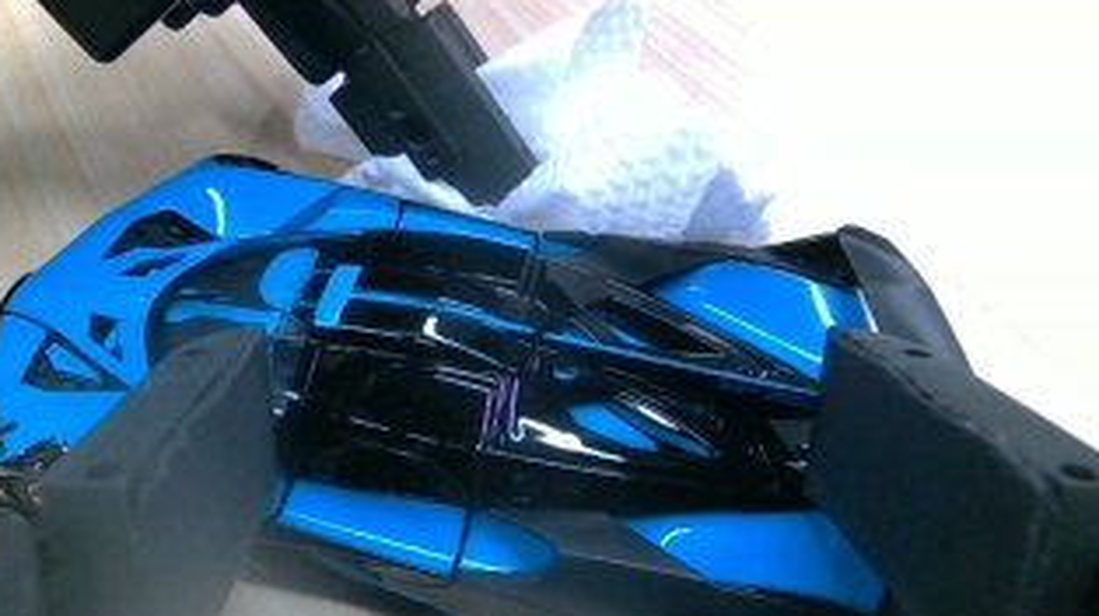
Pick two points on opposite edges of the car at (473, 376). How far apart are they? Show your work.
Real span: about 5.9 cm
Opposite edges: (447, 609), (491, 223)
Apparent span = sqrt((491 - 447)^2 + (609 - 223)^2) = 388 px
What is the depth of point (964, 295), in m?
0.158
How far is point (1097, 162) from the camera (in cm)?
18.5
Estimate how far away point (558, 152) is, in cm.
14.0
